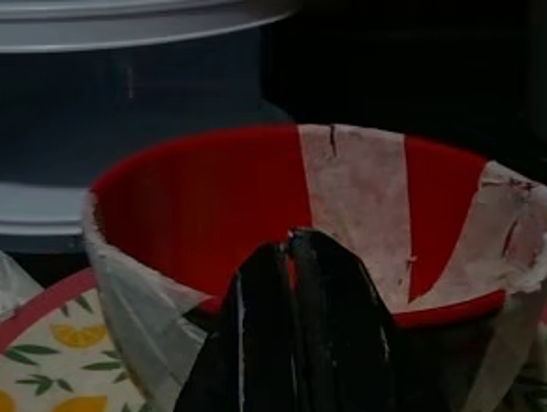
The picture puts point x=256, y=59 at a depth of 48.2 cm.
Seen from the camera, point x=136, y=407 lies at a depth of 22.6 cm.
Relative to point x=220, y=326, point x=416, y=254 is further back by 16.2 cm.
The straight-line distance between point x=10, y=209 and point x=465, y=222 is 20.8 cm.
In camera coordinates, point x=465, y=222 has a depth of 23.7 cm.
